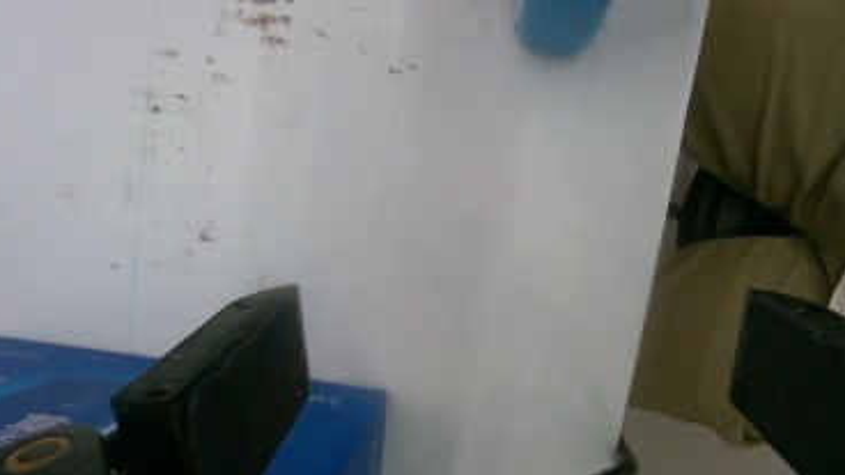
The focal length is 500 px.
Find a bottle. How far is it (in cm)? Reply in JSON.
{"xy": [561, 26], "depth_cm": 23.5}
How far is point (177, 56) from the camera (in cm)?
27.2
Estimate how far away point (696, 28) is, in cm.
26.2
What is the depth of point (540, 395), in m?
0.288
